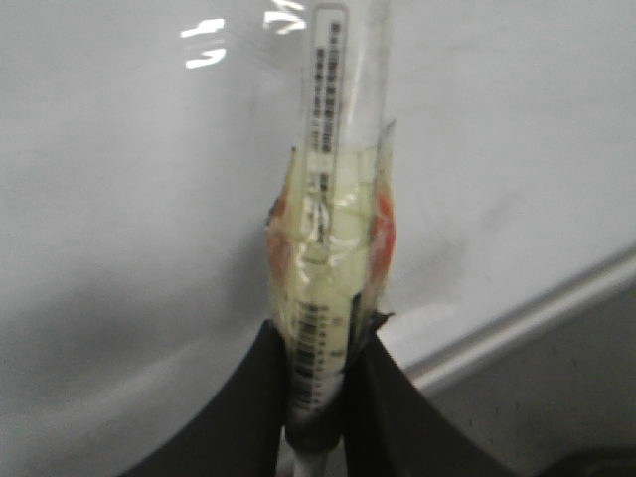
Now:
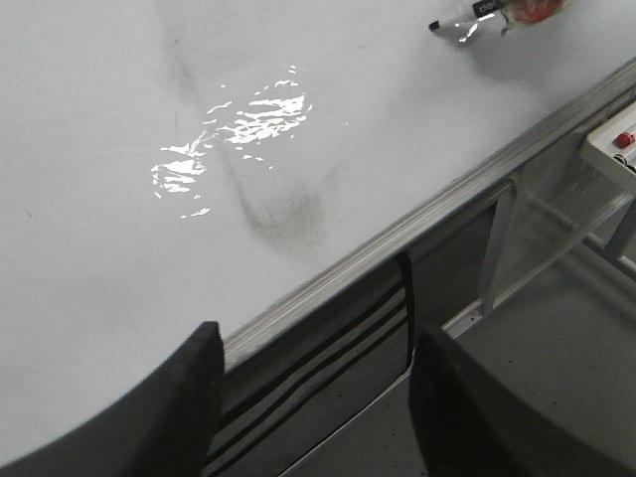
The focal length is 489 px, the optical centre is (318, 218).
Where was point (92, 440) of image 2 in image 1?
on the gripper
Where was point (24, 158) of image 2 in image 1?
out of view
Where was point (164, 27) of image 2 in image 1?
out of view
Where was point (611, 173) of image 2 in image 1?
out of view
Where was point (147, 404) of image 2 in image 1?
on the gripper
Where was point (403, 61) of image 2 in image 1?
out of view
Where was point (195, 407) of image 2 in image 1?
on the gripper
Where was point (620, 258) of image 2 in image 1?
out of view
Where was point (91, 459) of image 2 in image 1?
on the gripper
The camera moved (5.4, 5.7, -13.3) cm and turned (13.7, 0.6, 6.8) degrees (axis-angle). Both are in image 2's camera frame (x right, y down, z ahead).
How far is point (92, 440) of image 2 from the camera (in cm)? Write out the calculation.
Same point in image 1: it moves with the camera, so can't triangulate
Estimated depth: about 6.7 cm
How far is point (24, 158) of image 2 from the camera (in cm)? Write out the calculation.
Same point in image 1: out of view, so can't triangulate
Estimated depth: about 25.3 cm
